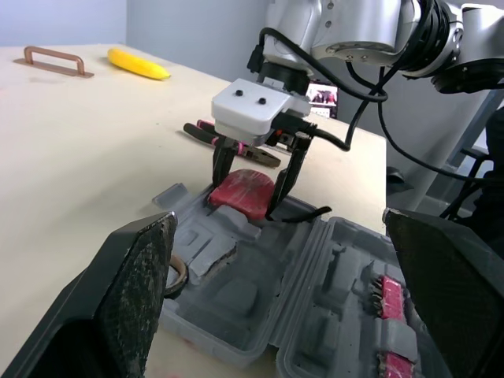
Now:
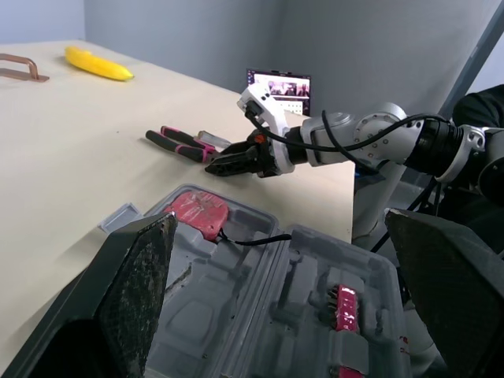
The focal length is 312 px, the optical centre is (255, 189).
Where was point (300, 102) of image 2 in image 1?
[327, 109]
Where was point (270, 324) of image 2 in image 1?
[314, 308]
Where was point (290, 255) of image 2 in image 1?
[332, 245]
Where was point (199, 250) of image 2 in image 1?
[244, 233]
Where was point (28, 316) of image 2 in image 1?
hidden
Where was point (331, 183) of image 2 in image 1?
[367, 182]
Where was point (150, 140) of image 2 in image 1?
[188, 133]
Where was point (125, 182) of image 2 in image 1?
[167, 168]
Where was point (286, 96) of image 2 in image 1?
[314, 103]
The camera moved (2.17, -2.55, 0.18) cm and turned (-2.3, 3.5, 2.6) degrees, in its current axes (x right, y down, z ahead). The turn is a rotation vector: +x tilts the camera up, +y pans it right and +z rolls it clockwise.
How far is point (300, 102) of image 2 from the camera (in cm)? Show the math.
Match in image 1: (327, 109)
Lens distortion: small
Corrected for the turn = (327, 109) rotated by (2.3, -3.5, -2.6) degrees = (304, 94)
Shift in y = 94 - 102 = -8 px, too small to triangulate
Depth: about 104.9 cm
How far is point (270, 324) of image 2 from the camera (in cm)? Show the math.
Match in image 1: (314, 308)
Lens distortion: small
Corrected for the turn = (314, 308) rotated by (2.3, -3.5, -2.6) degrees = (299, 290)
Shift in y = 290 - 324 = -34 px
Pixels from centre = 290 - 189 = 101 px
Depth = (focal length * move down - pixels from centre * move ahead) / shift = (312 * (-2.55) - 101 * 0.18) / (-34) = (-795.6 - 18.18) / (-34) = -813.78 / (-34) = 23.9 cm
